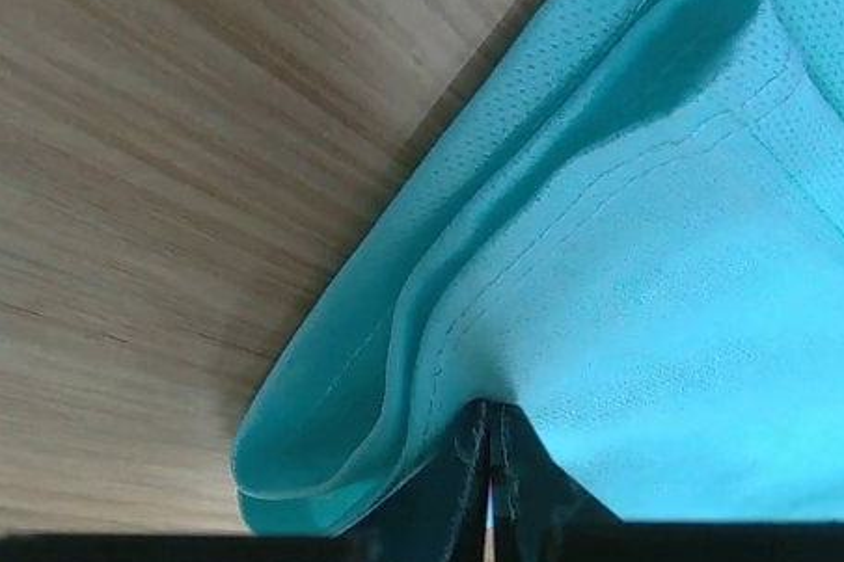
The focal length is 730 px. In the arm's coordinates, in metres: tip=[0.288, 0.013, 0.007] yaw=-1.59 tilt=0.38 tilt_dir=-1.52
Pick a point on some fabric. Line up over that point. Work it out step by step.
Fabric: pixel (759, 216)
Going straight down, the gripper lands at: (490, 411)
Error right in the image ≈ 0.048 m
Error up in the image ≈ 0.041 m
Image right, in the arm's axes = (cos(yaw), sin(yaw)) = (cos(-1.59), sin(-1.59)) = (-0.019, -1.000)
Image up, in the arm's axes = (-sin(yaw), cos(yaw)) = (1.000, -0.019)
Move = error right × image right + error up × image up = 0.048 × (-0.019, -1.000) + 0.041 × (1.000, -0.019) = (0.040, -0.049) m
Goal = tip + move = (0.288, 0.013) + (0.040, -0.049) = (0.328, -0.036) m
Length of the move = √(0.040² + (-0.049)²) = 0.063 m
Already lined up (within 0.02 m)? 0.063 ≥ 0.02, so no
